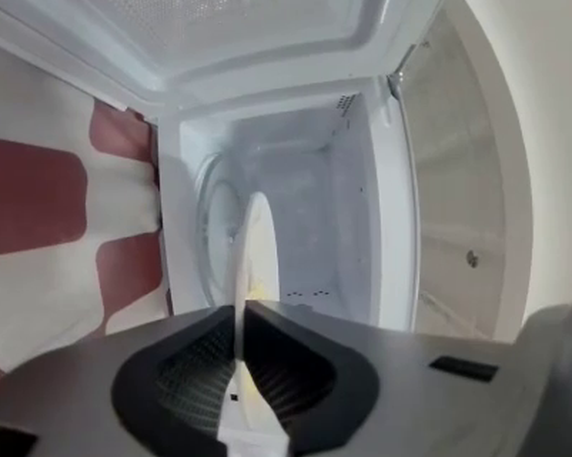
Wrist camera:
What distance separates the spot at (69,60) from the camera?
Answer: Approx. 6.4 centimetres.
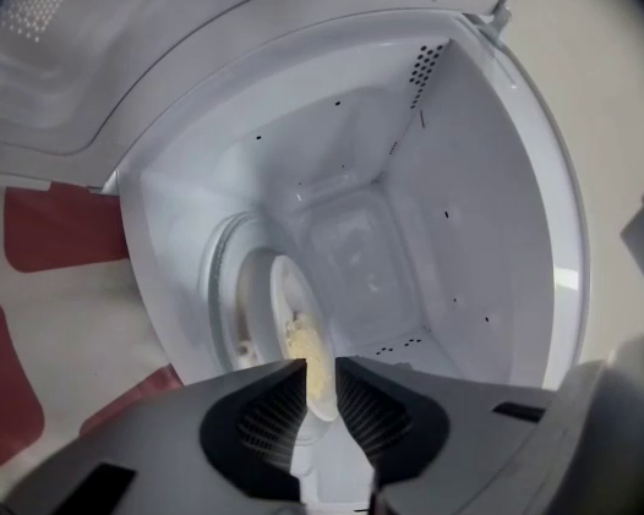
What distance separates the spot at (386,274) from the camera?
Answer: Approx. 31.4 centimetres.
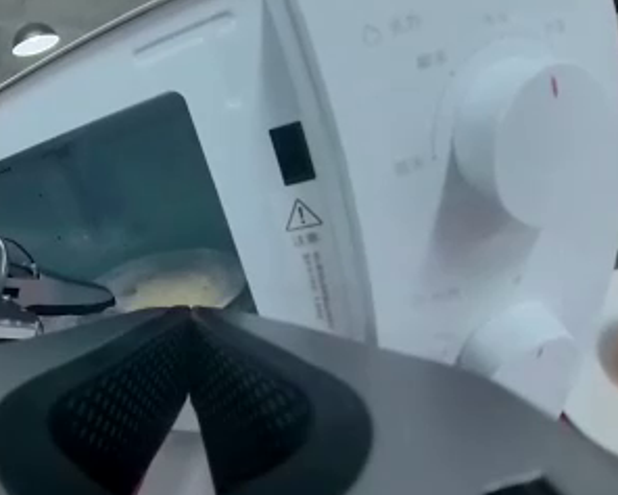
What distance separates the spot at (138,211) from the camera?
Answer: Approx. 39.6 centimetres.
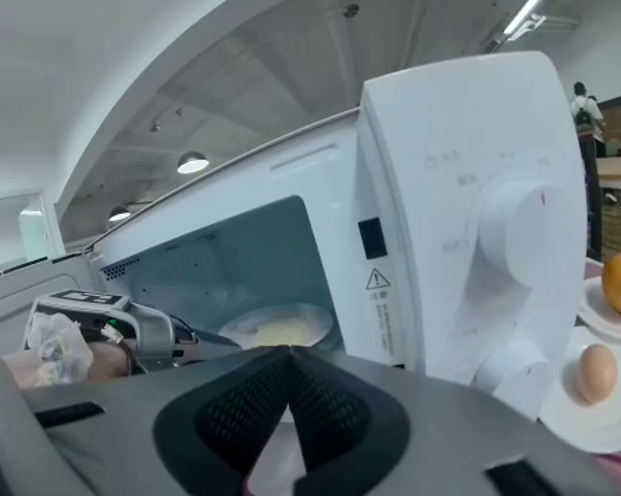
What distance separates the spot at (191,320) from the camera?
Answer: Approx. 33.9 centimetres.
